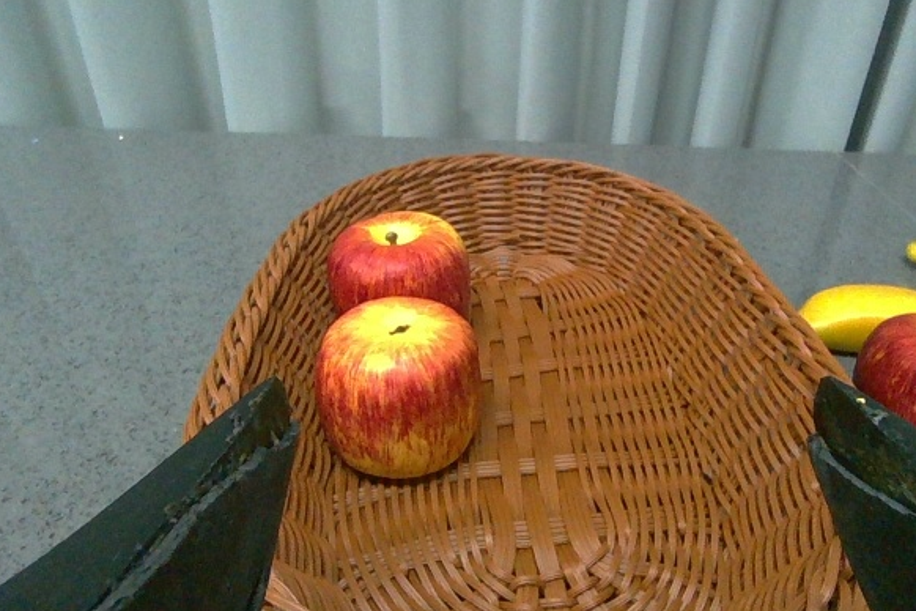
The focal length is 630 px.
Is the red apple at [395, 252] the wrong answer to 'which is more to the left in this image, the red apple or the banana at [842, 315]?'
=> no
If someone said the camera shows the banana on the gripper's left, would you agree or disagree?
=> disagree
